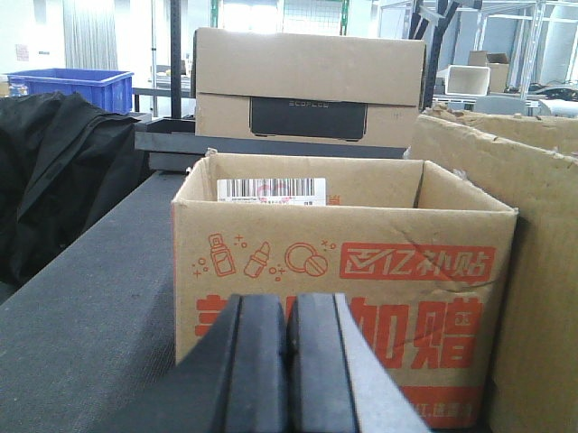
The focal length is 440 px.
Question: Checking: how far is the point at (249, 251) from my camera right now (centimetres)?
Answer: 26 centimetres

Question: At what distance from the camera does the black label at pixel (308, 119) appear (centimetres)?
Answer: 94 centimetres

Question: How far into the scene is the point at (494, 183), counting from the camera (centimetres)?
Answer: 31 centimetres

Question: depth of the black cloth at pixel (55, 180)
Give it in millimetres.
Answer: 947 millimetres

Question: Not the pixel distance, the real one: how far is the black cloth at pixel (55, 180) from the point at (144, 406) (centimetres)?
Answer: 99 centimetres

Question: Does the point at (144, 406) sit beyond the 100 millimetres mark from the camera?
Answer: no

